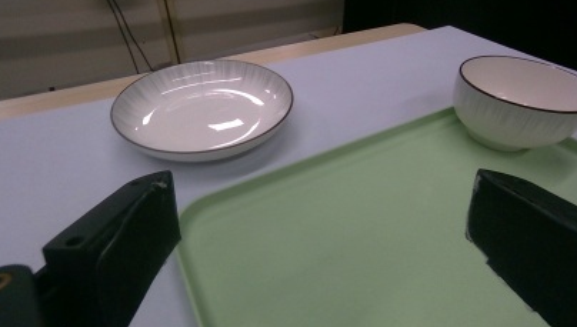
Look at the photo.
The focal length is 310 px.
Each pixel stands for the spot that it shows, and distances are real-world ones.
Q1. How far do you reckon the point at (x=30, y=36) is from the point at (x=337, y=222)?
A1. Approximately 148.5 centimeters.

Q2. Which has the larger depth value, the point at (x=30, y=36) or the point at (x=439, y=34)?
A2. The more distant is the point at (x=30, y=36).

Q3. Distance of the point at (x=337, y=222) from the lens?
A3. 23.8 centimeters or so.

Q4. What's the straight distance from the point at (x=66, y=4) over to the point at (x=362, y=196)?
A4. roughly 143.1 centimeters

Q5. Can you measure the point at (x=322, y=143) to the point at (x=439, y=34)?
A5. Best guess: 40.7 centimeters.

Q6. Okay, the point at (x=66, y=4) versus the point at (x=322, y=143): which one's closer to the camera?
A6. The point at (x=322, y=143) is closer to the camera.

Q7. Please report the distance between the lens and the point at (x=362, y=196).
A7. It's 25.9 centimeters away.

